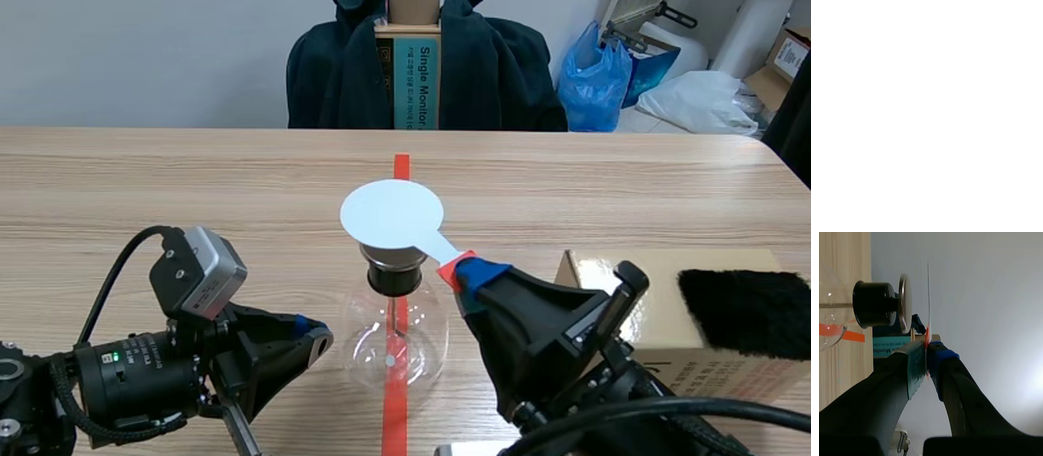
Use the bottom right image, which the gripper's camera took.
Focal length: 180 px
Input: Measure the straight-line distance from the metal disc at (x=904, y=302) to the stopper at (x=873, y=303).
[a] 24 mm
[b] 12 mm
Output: a
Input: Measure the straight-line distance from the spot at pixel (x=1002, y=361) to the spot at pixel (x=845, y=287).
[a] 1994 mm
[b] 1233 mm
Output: b
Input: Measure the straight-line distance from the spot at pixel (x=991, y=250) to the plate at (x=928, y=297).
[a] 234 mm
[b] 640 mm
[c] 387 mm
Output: c
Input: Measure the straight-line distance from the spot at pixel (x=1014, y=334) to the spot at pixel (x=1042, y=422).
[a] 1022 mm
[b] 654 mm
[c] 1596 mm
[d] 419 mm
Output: c
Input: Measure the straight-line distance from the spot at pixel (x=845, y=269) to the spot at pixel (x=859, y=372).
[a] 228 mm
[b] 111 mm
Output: a
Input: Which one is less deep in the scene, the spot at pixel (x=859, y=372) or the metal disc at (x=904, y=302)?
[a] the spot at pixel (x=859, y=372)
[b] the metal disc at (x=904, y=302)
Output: b
